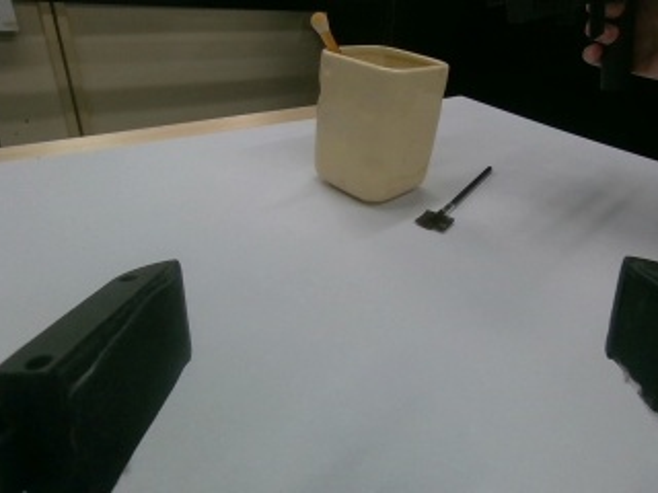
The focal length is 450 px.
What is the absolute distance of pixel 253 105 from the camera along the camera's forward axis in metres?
1.81

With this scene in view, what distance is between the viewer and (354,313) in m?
0.26

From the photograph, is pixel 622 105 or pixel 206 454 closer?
pixel 206 454

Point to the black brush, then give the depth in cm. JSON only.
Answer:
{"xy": [453, 202], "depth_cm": 38.8}

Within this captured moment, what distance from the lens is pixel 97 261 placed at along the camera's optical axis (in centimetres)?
28.0

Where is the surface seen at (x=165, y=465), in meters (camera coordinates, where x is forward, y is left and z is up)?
(0.176, 0.063, -0.085)

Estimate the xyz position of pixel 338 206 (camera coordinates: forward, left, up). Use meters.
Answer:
(0.369, -0.008, 0.033)

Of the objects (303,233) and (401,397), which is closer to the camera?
(401,397)

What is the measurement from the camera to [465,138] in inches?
21.51

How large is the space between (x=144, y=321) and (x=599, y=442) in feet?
0.69

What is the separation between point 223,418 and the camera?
0.640 ft

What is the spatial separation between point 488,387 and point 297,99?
1.87 m

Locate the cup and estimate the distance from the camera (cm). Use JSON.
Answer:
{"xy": [377, 122], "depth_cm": 33.0}

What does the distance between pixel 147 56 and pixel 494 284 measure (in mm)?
1496

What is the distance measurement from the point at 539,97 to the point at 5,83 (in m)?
1.40

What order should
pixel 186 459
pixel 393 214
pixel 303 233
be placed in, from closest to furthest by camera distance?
pixel 186 459, pixel 303 233, pixel 393 214

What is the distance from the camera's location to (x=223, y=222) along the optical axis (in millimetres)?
331

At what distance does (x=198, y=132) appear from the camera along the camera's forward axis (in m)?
0.54

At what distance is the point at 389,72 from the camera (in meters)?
0.31
